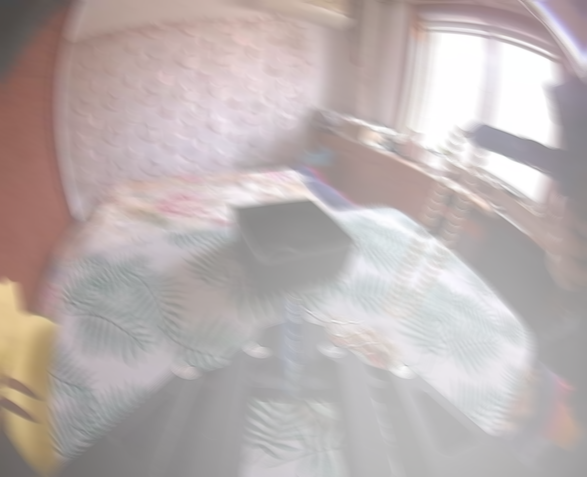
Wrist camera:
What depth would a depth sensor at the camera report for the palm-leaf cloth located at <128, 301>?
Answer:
The camera is 21.5cm from the palm-leaf cloth located at <128, 301>.
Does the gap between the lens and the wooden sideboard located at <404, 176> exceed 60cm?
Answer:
yes
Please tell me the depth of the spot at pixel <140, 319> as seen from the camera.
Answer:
Maybe 20.1cm.
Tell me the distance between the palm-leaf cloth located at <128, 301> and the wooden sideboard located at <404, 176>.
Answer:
approx 156.7cm
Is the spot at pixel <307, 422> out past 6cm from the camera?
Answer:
yes
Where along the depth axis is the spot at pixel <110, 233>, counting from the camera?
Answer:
Roughly 68.3cm from the viewpoint.
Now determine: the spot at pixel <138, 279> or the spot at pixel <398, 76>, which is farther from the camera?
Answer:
The spot at pixel <398, 76>, it's more distant.
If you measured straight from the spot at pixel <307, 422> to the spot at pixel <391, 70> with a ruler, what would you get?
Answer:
About 239.5cm apart.
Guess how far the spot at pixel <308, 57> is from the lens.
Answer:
About 155.9cm from the camera.
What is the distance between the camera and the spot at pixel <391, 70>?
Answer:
The depth is 144.3cm.
